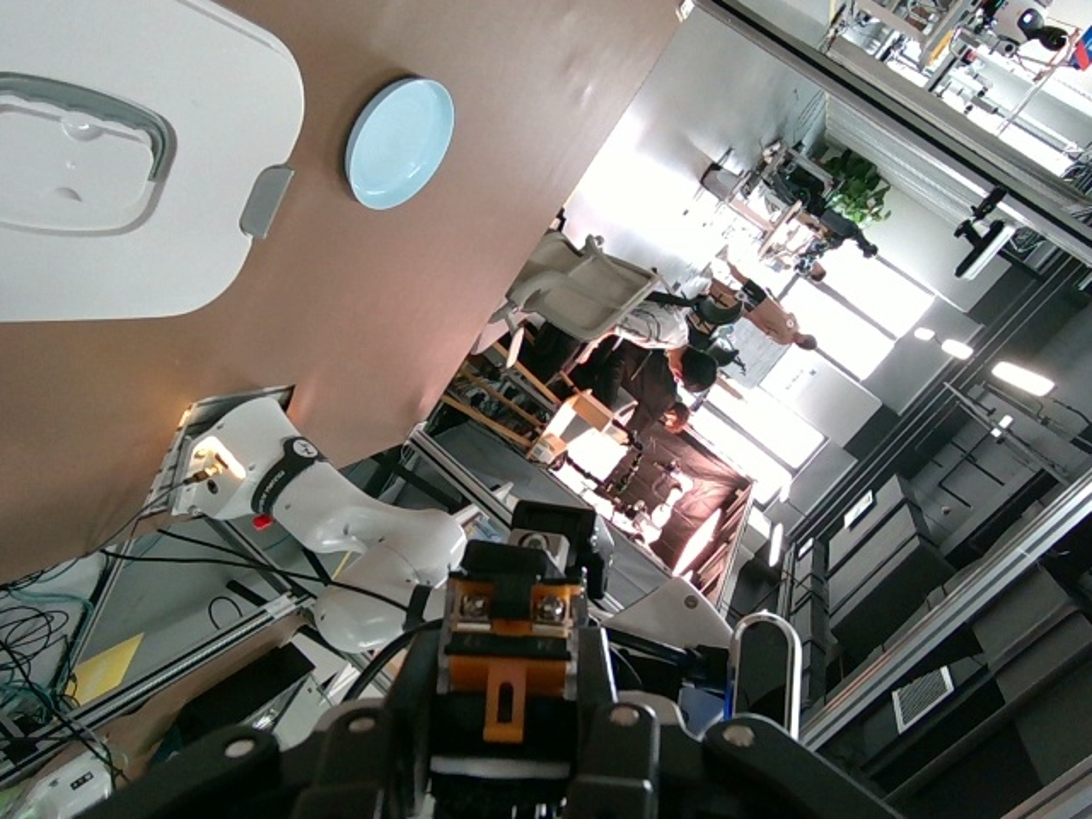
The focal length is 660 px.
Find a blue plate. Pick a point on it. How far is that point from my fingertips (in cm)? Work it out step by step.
Where the fingertips would meet: at (509, 666), depth ≈ 16.4 cm
Blue plate: at (400, 137), depth ≈ 86.1 cm
Ahead = object depth - fingertip depth = 86.1 - 16.4 = 69.7 cm
Right of the fingertips ≈ -18.8 cm
Down from the fingertips ≈ -42.8 cm
Total distance = sqrt(ahead^2 + right^2 + down^2) = sqrt(69.7^2 + (-18.8)^2 + (-42.8)^2) = 83.9 cm
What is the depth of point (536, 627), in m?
0.134
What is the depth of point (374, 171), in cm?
86.5
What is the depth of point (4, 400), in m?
0.659
